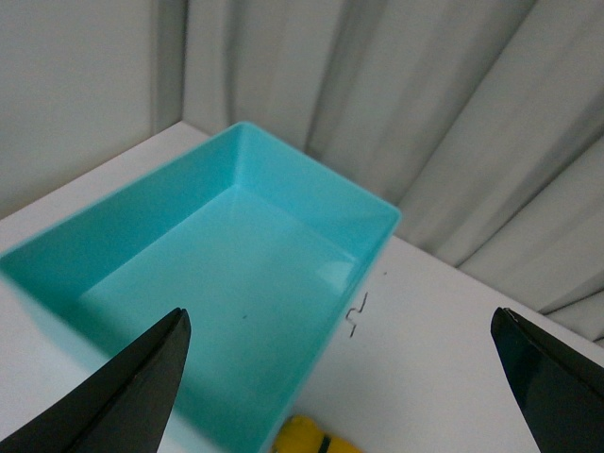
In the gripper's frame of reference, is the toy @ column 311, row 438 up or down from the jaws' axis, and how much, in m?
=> 0.255 meters down
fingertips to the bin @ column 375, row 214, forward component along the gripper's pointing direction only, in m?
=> 0.332 meters
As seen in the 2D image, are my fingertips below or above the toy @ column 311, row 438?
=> above
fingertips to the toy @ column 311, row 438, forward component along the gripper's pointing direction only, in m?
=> 0.119 meters
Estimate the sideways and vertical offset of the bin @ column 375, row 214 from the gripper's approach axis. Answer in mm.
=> 81 millimeters right and 143 millimeters down
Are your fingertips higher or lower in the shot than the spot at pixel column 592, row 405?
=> higher
